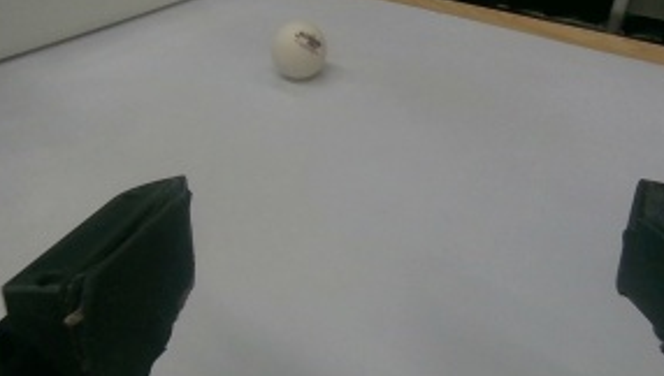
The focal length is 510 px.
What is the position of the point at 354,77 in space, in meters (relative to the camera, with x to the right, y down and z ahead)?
(0.017, -0.081, 0.368)

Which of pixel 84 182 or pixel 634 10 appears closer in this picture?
pixel 84 182

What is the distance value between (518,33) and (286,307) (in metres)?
0.336

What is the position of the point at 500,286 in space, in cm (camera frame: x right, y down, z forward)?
(7.2, 4.2, 21.2)

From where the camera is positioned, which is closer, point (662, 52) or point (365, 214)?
point (365, 214)

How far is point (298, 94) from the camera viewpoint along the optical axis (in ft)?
1.151

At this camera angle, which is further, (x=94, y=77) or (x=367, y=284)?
(x=94, y=77)

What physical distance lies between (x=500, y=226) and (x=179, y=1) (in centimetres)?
39.9

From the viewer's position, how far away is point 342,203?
258mm

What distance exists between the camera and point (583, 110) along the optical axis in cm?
32.4

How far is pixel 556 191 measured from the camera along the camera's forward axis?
260 mm

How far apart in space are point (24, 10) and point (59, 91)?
88mm

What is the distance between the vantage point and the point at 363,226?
244 millimetres

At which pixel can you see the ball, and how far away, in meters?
[298, 49], 0.344 meters

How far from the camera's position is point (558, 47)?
401mm

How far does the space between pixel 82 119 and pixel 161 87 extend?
59 mm

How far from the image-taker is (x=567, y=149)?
0.288m

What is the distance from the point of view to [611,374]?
179 millimetres
